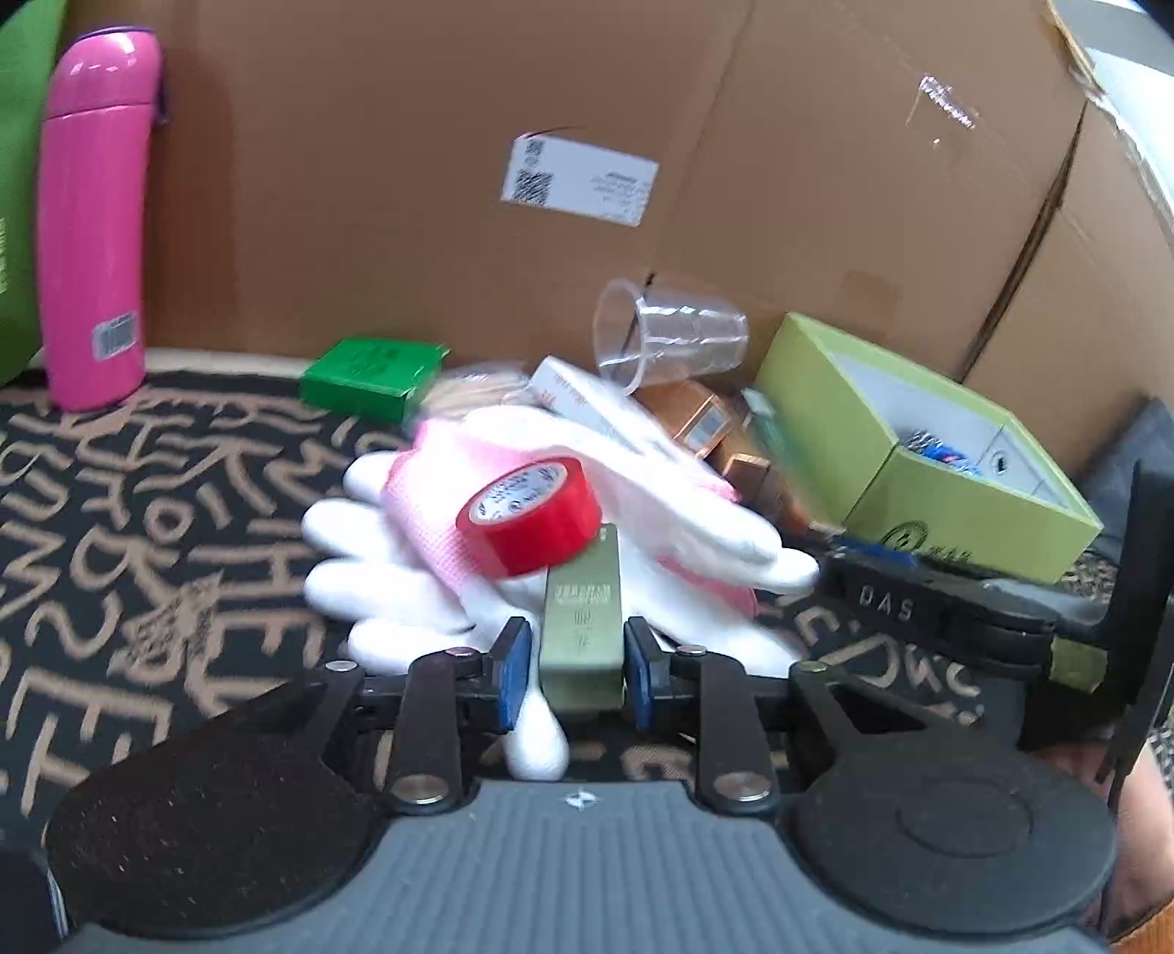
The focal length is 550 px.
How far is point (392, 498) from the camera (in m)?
0.17
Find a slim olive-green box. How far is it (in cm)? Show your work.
Pixel: (582, 624)
Opposite edges: (542, 620), (624, 620)
Size in the image = 624 − 542 = 82 px
Actual size ≈ 2.0 cm
Depth = focal length × actual size ÷ size in the image = 550 × 2.0 ÷ 82 = 13.4 cm
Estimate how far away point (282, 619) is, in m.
0.15
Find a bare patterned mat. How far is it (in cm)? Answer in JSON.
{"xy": [147, 529], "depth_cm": 14.8}
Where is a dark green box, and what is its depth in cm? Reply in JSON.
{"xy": [371, 376], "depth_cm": 23.8}
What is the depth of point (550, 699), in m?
0.13
